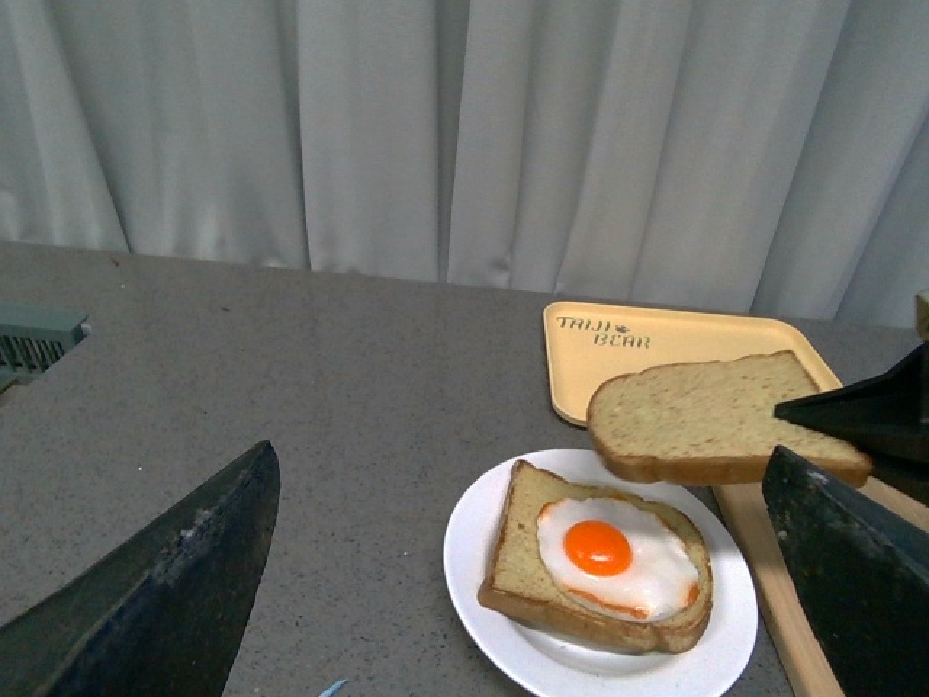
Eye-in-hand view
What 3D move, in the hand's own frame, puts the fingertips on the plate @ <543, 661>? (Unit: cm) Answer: 3.6 centimetres to the right, 24.0 centimetres down, 11.7 centimetres forward
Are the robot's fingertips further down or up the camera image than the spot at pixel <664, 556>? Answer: up
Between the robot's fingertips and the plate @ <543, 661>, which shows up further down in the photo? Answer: the plate @ <543, 661>
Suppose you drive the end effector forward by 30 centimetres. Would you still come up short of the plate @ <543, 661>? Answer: no
